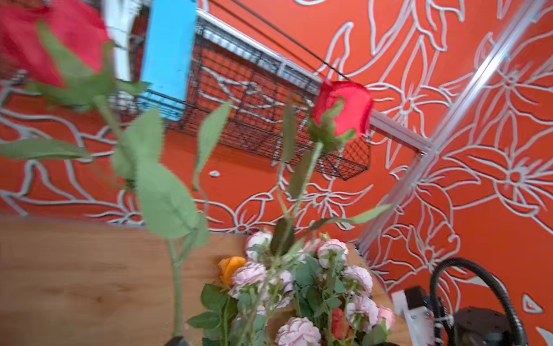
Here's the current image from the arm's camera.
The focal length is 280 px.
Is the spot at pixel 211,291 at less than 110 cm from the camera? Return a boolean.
true

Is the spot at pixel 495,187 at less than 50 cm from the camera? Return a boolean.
false

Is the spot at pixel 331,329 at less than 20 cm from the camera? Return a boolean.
false

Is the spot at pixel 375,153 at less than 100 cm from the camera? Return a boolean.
true

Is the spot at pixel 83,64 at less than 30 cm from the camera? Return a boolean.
true

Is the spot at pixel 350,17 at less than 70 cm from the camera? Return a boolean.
true

